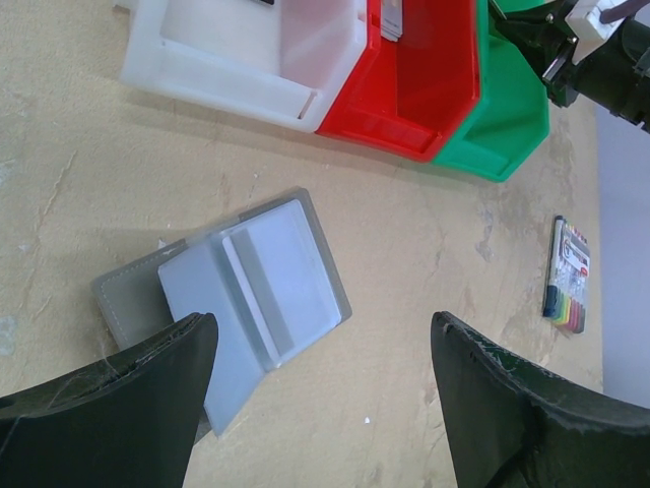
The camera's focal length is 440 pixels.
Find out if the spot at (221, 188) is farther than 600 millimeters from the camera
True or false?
false

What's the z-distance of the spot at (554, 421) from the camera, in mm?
63 millimeters

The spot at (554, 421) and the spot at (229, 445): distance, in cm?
25.0 centimeters

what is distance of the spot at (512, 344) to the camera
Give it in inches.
19.5 inches

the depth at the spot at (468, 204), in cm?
45.1 centimeters

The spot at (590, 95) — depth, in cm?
31.6 centimeters

